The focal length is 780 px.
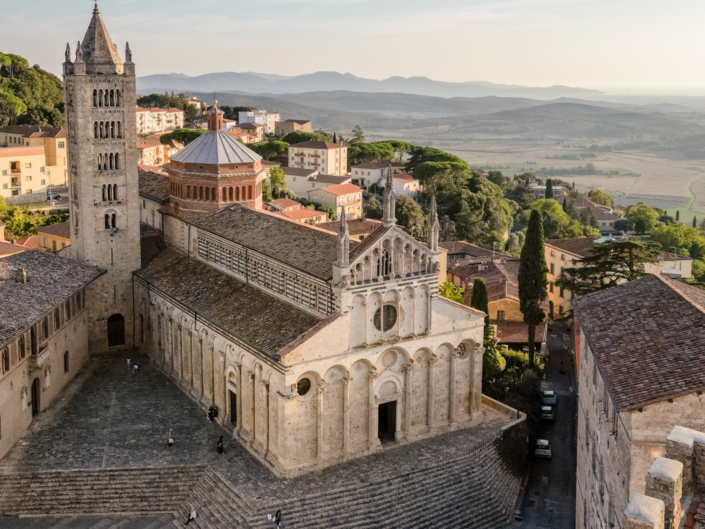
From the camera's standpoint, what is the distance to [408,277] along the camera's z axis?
3253 centimetres

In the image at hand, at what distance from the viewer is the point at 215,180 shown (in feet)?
150

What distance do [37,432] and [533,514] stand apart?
72.6ft

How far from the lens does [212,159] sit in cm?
4630

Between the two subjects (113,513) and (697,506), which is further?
(113,513)

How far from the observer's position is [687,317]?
24.5 meters

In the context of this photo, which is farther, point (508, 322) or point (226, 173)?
point (508, 322)

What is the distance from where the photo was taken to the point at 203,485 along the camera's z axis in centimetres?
3080

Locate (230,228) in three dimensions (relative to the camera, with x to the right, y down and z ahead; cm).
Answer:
(-651, -194, 4119)

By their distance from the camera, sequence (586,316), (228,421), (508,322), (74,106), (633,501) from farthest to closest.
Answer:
(508,322) → (74,106) → (228,421) → (586,316) → (633,501)

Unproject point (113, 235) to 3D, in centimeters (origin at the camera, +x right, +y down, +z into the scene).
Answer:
(-1385, -168, 4464)

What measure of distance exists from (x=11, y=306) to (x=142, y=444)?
8.54 m

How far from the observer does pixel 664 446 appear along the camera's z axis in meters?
20.1

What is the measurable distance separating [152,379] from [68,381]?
4348 millimetres

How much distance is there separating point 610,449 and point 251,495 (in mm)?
13519

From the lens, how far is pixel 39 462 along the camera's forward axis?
32009mm

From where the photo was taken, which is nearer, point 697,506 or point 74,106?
point 697,506

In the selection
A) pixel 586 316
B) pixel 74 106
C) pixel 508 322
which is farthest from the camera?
pixel 508 322

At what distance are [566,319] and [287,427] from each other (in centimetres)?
3437

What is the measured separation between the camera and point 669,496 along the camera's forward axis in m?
10.5

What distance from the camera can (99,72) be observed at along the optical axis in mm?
42794

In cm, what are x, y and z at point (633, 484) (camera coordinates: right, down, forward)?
(718, 563, 1989)

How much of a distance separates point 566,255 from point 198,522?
46783 mm
